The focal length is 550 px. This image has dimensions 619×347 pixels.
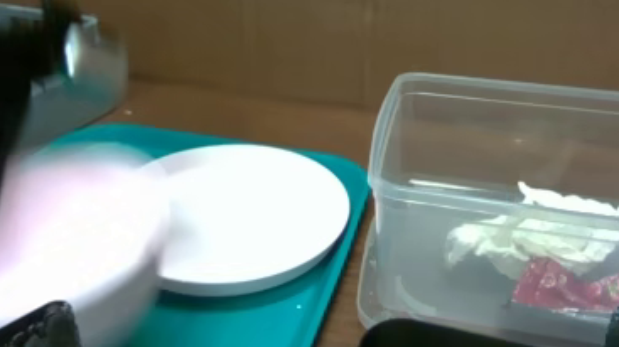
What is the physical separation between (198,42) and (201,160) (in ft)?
0.798

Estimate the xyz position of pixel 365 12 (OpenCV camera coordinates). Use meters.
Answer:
(0.061, -0.176, 0.586)

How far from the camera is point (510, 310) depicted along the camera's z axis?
1.031ft

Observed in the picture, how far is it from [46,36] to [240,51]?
39.2 centimetres

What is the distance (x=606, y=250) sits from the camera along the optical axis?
0.277 meters

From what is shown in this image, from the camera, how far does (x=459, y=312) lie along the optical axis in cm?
32.9

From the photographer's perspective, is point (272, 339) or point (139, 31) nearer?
point (272, 339)

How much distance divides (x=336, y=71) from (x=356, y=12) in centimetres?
7.5

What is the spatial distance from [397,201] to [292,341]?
0.110 m

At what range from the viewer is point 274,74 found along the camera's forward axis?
66.1cm

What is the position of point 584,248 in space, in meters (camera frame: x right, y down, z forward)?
(0.143, 0.039, 0.280)

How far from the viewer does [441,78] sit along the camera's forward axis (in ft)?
1.403

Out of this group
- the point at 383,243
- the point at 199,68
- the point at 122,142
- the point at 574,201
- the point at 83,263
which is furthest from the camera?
the point at 199,68

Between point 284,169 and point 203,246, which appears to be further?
point 284,169

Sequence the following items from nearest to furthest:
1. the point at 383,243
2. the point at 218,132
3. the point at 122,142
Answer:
the point at 383,243 → the point at 122,142 → the point at 218,132

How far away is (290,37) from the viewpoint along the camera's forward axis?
0.629 m

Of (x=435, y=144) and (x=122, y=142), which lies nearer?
(x=435, y=144)

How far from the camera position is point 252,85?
0.677 metres

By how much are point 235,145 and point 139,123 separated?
0.525 feet

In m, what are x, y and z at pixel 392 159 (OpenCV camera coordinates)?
(0.060, -0.011, 0.393)

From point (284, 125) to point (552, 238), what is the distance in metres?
0.368

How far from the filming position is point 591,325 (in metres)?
0.302

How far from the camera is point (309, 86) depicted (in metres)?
0.653
